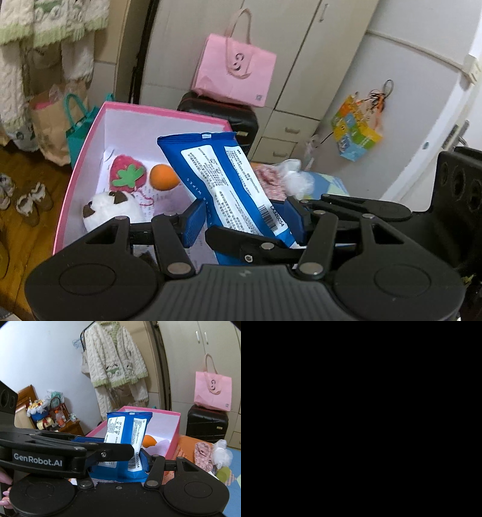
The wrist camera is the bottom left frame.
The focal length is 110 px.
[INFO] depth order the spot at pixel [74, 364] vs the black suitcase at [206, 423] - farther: the spot at pixel [74, 364]
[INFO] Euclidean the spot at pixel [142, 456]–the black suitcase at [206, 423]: 786 mm
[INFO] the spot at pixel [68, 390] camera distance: 1253 mm
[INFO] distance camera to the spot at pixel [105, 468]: 121 mm
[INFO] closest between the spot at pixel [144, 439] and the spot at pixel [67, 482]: the spot at pixel [67, 482]
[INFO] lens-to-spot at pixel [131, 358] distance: 914 mm
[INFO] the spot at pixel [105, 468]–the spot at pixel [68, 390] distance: 1375 mm
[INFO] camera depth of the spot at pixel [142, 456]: 121 mm
